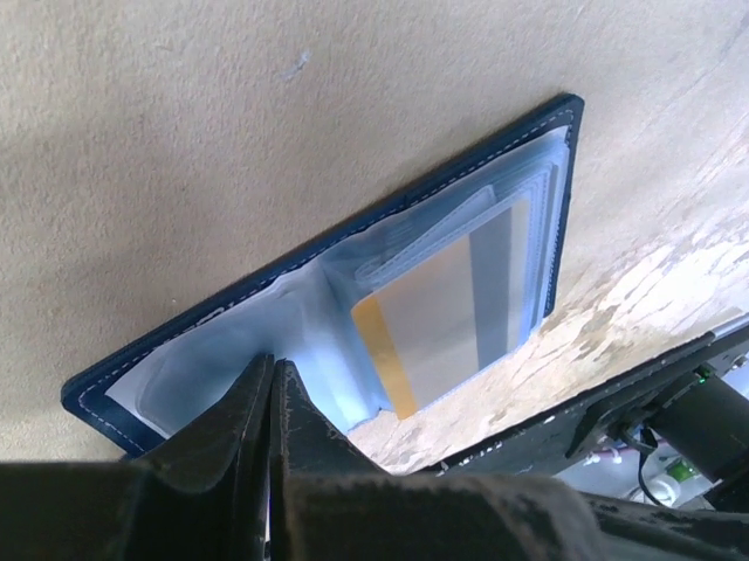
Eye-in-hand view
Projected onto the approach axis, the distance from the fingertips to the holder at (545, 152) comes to 3.7 centimetres.
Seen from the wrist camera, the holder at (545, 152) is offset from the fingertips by 7.5 centimetres right.
